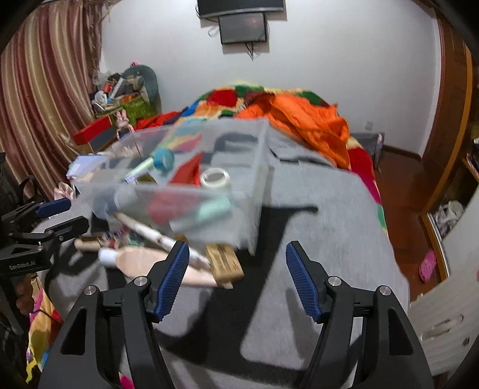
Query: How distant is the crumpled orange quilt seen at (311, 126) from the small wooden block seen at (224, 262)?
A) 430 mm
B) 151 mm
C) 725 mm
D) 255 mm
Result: A)
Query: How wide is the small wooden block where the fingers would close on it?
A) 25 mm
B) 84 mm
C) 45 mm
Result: A)
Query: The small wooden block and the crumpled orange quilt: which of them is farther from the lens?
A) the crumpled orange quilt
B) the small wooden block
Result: A)
